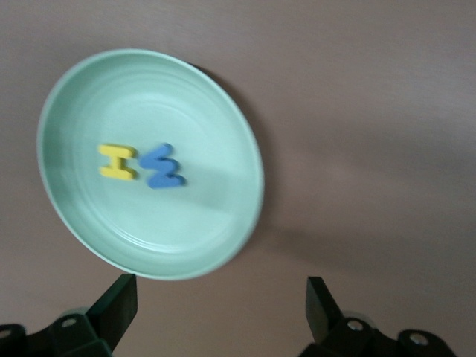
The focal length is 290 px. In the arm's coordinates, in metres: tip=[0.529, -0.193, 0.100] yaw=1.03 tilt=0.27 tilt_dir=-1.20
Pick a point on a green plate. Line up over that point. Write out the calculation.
Green plate: pixel (216, 120)
Going straight down, the gripper lands at: (243, 229)
Offset right in the picture: about -0.024 m
Offset up in the picture: about 0.087 m
Picture right, in the arm's axes = (cos(yaw), sin(yaw)) = (cos(1.03), sin(1.03)) = (0.515, 0.857)
Picture up, in the arm's axes = (-sin(yaw), cos(yaw)) = (-0.857, 0.515)
Move = offset right * picture right + offset up * picture up = -0.024 * (0.515, 0.857) + 0.087 * (-0.857, 0.515) = (-0.087, 0.024) m
Goal = tip + move = (0.529, -0.193) + (-0.087, 0.024) = (0.442, -0.169) m
Distance to move = sqrt((-0.087)^2 + 0.024^2) = 0.090 m
Already lined up (within 0.02 m)? 0.090 >= 0.02, so no
